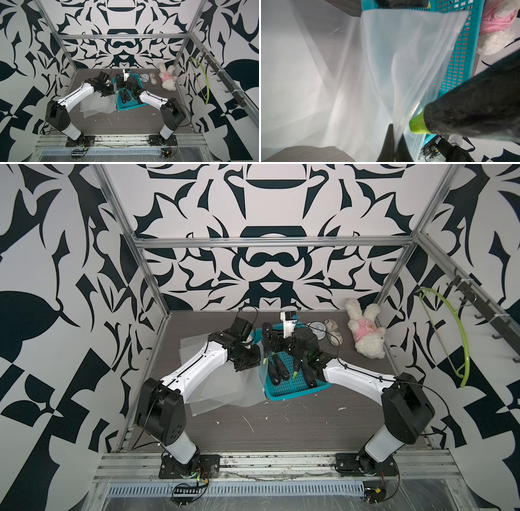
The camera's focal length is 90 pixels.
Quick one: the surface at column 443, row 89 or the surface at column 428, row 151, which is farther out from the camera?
My answer is the surface at column 428, row 151.

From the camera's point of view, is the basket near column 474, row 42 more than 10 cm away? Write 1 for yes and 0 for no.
1

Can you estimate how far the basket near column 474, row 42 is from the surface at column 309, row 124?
approx 39.6 cm

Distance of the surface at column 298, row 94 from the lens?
Depth: 15.4 cm.

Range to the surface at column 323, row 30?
The surface at column 323, row 30 sits about 15.3 cm away.

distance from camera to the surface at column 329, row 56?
It's 16.5 cm away.

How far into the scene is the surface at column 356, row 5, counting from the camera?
The depth is 16.9 cm.

